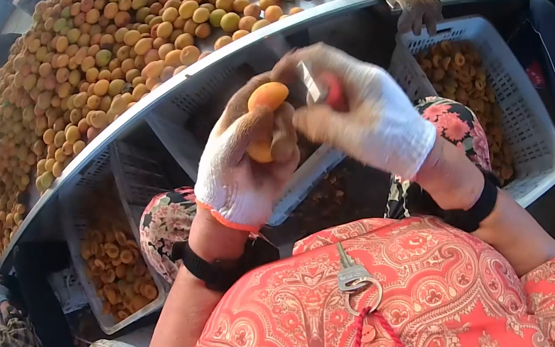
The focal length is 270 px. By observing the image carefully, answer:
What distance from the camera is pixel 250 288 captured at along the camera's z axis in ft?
0.683

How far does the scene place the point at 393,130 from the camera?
0.181 meters

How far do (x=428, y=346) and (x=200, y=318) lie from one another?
0.680ft

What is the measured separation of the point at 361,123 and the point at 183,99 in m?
0.805

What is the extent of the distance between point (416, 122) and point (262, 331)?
0.196 m

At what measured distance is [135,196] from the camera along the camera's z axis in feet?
2.332

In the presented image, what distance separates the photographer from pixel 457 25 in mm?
552

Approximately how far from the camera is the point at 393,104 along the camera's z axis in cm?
18.3

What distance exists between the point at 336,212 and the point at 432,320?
62.5 centimetres

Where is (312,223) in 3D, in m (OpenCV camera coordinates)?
(0.101, 0.144, 0.756)

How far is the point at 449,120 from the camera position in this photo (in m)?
0.304

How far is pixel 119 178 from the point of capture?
673 millimetres

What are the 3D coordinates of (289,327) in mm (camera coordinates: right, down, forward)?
(6, 107, 165)

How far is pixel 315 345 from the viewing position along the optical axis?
0.490ft

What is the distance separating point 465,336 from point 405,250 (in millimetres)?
84

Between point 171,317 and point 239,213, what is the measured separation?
13.9 cm

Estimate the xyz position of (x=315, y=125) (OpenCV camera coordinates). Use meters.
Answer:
(0.029, -0.038, 0.203)

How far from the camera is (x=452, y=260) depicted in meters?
0.157
